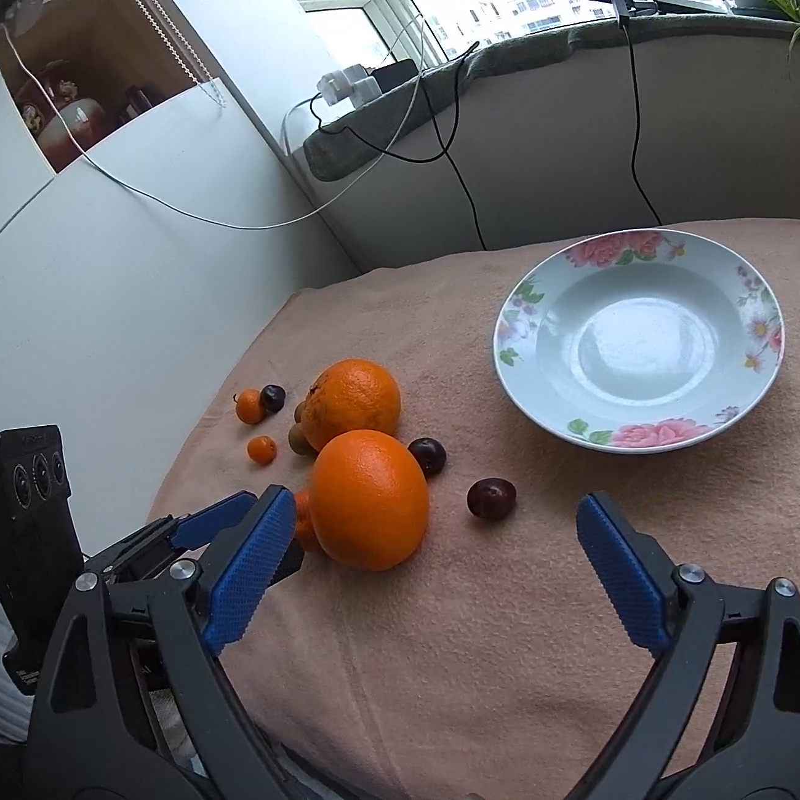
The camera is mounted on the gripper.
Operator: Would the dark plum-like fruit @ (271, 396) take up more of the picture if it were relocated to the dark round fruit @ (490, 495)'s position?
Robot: Yes
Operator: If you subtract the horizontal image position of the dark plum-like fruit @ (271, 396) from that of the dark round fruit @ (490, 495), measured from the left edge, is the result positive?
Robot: Yes
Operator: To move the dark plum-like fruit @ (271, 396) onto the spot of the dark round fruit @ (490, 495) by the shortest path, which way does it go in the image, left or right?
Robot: Right
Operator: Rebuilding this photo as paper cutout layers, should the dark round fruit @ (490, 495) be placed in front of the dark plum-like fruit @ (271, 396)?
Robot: Yes
